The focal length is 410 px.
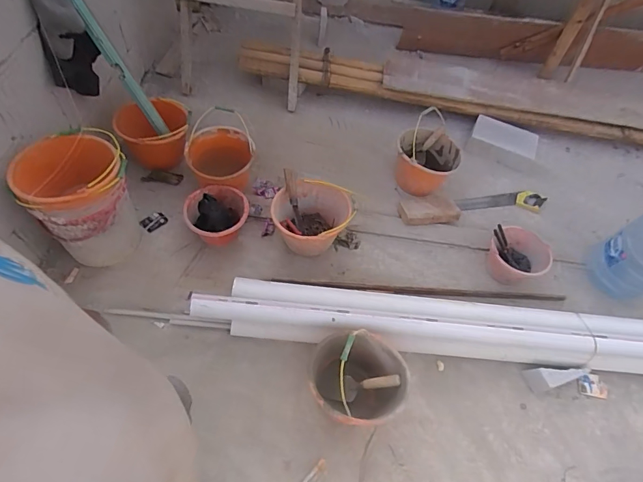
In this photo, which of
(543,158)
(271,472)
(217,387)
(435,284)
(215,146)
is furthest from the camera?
(543,158)

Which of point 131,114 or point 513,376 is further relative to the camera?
point 131,114

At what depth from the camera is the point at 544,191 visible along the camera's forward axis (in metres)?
2.28

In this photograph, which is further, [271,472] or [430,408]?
[430,408]

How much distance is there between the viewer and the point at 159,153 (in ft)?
6.86

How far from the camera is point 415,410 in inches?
59.13

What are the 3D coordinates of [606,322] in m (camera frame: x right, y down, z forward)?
(1.138, 0.326, 1.630)

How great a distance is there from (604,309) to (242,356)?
5.025ft

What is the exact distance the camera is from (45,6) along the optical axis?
59.76 inches

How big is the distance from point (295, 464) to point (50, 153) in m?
1.37

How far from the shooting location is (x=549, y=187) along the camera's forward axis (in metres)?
2.30

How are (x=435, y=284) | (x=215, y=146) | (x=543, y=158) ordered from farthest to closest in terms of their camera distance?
(x=543, y=158), (x=215, y=146), (x=435, y=284)

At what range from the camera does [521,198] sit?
2.25 meters

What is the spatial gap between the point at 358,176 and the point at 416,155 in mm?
342

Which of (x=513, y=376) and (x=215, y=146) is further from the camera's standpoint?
(x=215, y=146)

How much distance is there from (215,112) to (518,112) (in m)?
1.86

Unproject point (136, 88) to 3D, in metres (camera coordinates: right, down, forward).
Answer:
(-0.907, -0.749, 1.999)

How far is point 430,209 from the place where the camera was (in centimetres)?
209.2

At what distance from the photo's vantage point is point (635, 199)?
229.6 cm

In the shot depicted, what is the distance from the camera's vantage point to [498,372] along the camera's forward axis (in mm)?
1650

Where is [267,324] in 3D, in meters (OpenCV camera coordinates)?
(-0.201, 0.309, 1.517)

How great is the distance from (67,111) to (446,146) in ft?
5.93

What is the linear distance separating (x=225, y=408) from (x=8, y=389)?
1.36 meters
